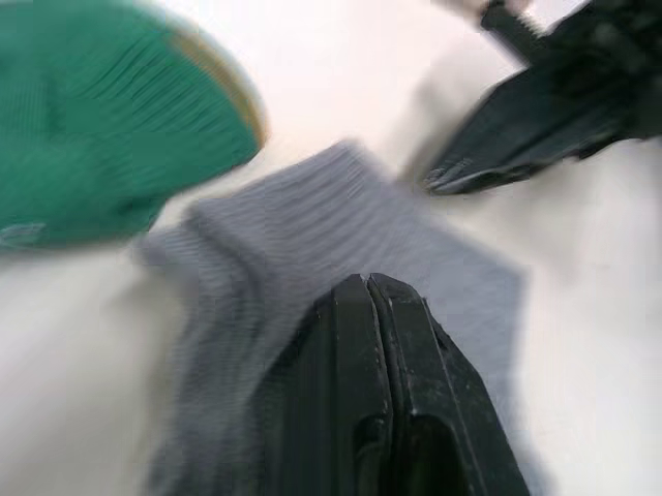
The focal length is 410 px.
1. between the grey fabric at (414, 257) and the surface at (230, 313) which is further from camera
grey fabric at (414, 257)
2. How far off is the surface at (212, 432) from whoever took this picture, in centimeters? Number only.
7.7
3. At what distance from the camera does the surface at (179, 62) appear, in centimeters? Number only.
12.9
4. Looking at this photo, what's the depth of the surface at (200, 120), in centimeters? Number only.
12.7
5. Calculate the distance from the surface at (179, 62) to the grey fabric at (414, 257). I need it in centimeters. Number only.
9.7
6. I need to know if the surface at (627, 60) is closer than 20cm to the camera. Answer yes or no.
yes
